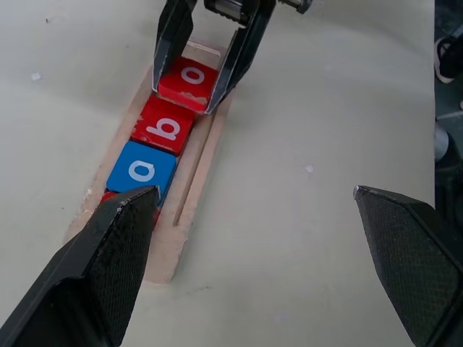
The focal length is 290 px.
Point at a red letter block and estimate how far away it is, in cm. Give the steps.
Pixel: (189, 82)
Edges: (166, 74), (211, 93)
Size in pixels = √((211 − 166)² + (93 − 74)²) = 49 px
Physical size ≈ 2.9 cm
Depth = focal length × physical size / size in pixels = 290 × 2.9 / 49 = 17.2 cm
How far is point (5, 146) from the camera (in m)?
0.158
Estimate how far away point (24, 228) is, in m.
0.145
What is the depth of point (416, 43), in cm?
26.0
